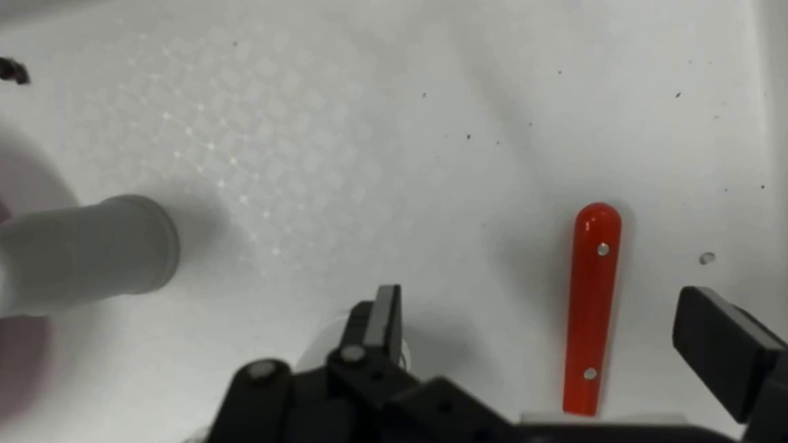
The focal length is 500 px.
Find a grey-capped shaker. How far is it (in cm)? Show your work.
Pixel: (89, 252)
Endpoints: (76, 207), (94, 301)
Size in pixels = √((94 − 76)² + (301 − 207)²) = 96 px
True size ≈ 3.7 cm
Distance from the camera = focal length × true size / size in pixels = 500 × 3.7 / 96 = 19.3 cm
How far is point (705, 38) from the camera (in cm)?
18.6
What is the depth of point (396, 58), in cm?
20.0
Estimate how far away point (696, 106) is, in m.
0.19
